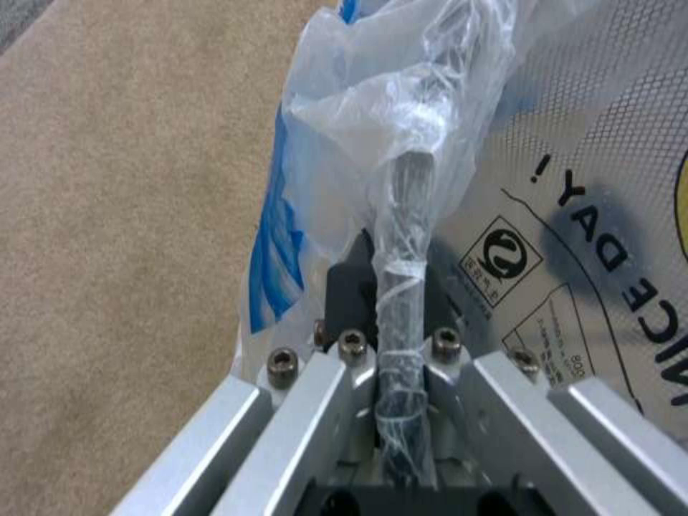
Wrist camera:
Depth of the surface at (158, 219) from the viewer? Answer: 41.1 centimetres
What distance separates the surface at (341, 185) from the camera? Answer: 13.4 centimetres
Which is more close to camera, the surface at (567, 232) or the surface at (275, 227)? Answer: the surface at (275, 227)
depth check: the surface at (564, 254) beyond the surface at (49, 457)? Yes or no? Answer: no
